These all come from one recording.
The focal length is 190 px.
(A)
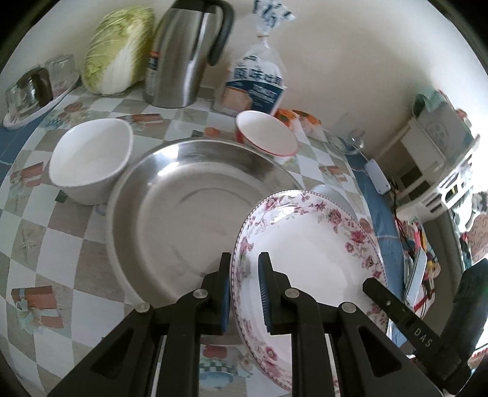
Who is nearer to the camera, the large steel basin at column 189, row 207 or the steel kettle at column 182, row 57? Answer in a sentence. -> In this photo, of the large steel basin at column 189, row 207 and the steel kettle at column 182, row 57, the one closer to the camera is the large steel basin.
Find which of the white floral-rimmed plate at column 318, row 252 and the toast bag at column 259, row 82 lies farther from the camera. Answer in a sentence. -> Of the two, the white floral-rimmed plate at column 318, row 252 and the toast bag at column 259, row 82, the farther is the toast bag.
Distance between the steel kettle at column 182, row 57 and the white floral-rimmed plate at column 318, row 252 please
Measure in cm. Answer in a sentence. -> distance from the steel kettle at column 182, row 57 to the white floral-rimmed plate at column 318, row 252 is roughly 37.7 cm
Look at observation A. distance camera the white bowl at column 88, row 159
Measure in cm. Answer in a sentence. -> Measured from the camera, the white bowl at column 88, row 159 is 20.0 cm away.
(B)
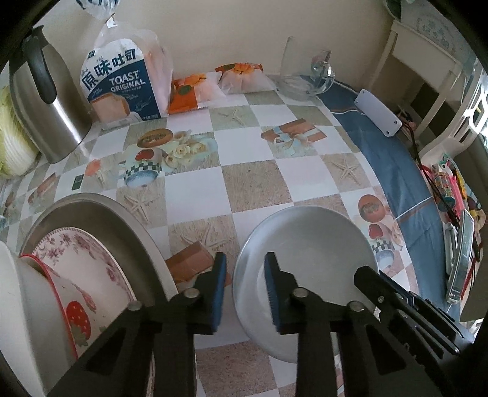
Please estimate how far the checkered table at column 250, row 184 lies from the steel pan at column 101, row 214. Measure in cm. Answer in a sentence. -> Going straight from the checkered table at column 250, row 184 to the steel pan at column 101, row 214 covers 15.4 cm.
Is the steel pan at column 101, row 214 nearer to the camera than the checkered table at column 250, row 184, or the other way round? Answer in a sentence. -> Of the checkered table at column 250, row 184 and the steel pan at column 101, row 214, the camera is closer to the steel pan.
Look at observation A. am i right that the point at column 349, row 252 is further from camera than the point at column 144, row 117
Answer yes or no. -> no
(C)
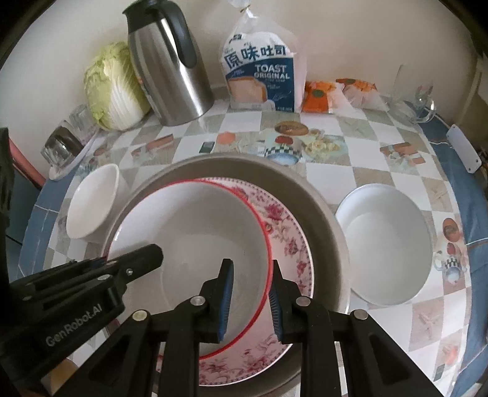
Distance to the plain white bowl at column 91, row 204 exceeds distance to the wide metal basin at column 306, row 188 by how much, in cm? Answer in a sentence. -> The distance from the camera to the plain white bowl at column 91, row 204 exceeds that to the wide metal basin at column 306, row 188 by 7.9 cm.
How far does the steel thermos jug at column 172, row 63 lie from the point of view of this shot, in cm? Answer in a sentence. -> By my estimate, the steel thermos jug at column 172, row 63 is 24.7 cm from the camera.
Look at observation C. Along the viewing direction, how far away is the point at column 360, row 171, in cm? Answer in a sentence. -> The point at column 360, row 171 has a depth from the camera of 22.8 cm.
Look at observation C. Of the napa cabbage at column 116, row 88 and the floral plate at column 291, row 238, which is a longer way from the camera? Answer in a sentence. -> Measured from the camera, the farther of the napa cabbage at column 116, row 88 and the floral plate at column 291, row 238 is the napa cabbage.
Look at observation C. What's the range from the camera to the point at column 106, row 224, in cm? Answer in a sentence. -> The point at column 106, row 224 sits 17.9 cm from the camera.
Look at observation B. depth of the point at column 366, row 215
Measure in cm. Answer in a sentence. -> The estimated depth of the point at column 366, row 215 from the camera is 20.0 cm.
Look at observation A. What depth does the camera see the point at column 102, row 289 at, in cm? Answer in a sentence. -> The camera depth at the point at column 102, row 289 is 14.6 cm.
